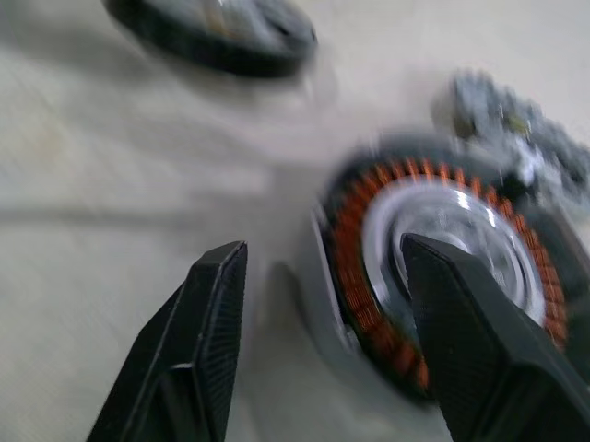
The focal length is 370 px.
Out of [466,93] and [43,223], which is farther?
[466,93]

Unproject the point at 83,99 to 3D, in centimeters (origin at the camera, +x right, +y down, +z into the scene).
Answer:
(-8.3, -4.8, 14.3)

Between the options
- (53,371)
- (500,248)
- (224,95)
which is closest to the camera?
(53,371)

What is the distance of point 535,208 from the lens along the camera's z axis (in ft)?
0.46

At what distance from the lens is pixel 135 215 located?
12.3 centimetres

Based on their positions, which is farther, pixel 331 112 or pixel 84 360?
pixel 331 112

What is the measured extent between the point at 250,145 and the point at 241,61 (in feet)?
0.12

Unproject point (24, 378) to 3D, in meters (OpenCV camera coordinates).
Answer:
(-0.068, 0.041, 0.092)

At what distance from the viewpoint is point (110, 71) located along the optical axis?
15.3cm

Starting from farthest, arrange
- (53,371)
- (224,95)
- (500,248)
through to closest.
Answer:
(224,95) → (500,248) → (53,371)

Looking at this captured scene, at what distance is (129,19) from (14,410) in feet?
0.44

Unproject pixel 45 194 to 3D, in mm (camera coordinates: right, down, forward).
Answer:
(-82, -8, 121)

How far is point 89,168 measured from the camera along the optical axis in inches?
5.08

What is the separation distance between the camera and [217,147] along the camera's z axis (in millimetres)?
145

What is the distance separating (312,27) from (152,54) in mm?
88

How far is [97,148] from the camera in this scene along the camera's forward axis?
5.27 inches

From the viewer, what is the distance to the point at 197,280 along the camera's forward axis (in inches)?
2.93

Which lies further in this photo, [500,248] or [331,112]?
[331,112]

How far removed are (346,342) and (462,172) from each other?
0.264ft

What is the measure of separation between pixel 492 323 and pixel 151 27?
14.7cm

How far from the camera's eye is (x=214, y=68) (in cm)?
14.8

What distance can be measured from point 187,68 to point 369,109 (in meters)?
0.09

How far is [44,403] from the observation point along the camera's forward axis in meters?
0.09
